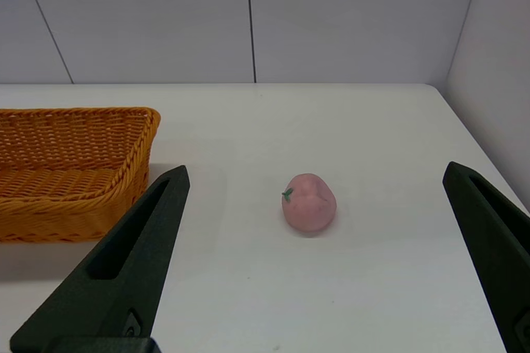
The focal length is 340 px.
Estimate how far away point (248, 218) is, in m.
0.489
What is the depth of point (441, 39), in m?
0.730
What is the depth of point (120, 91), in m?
0.799
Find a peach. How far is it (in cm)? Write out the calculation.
Location: (309, 201)
Edge pixels: (294, 176), (322, 232)
Apparent span = √((322 − 294)² + (232 − 176)²) = 63 px
Actual span ≈ 8.5 cm
Distance = focal length × actual span ÷ apparent span = 340 × 8.5 ÷ 63 = 45.9 cm
